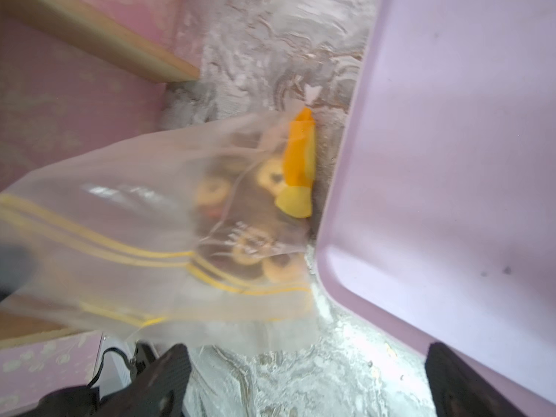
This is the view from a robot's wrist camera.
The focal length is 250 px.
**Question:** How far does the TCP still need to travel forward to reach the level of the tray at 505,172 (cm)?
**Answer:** 7.1 cm.

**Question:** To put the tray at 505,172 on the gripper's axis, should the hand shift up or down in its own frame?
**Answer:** Up.

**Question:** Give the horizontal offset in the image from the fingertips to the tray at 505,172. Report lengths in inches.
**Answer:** Right 4.3 in.

